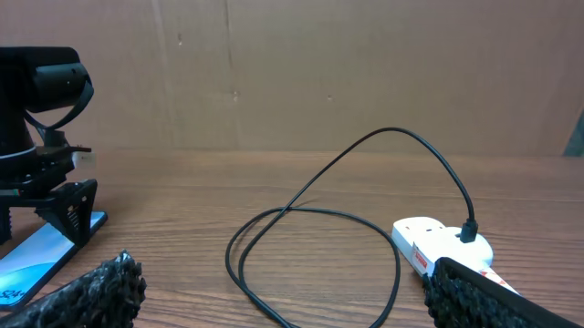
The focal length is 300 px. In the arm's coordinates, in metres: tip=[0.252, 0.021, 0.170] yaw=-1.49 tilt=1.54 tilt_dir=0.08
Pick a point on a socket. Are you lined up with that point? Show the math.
Socket: at (438, 246)
Where the gripper would land, going straight down: below the image
Error right in the image: about 0.142 m
Error up in the image: about 0.153 m
Image right, in the arm's axes = (cos(yaw), sin(yaw)) = (cos(-1.49), sin(-1.49)) = (0.081, -0.997)
Image up, in the arm's axes = (-sin(yaw), cos(yaw)) = (0.997, 0.081)
Move = error right * image right + error up * image up = 0.142 * (0.081, -0.997) + 0.153 * (0.997, 0.081) = (0.164, -0.129) m
New position = tip + move = (0.252, 0.021) + (0.164, -0.129) = (0.416, -0.108) m
Length of the move = sqrt(0.164^2 + (-0.129)^2) = 0.209 m
Lined up (within 0.02 m)? 0.209 >= 0.02, so no
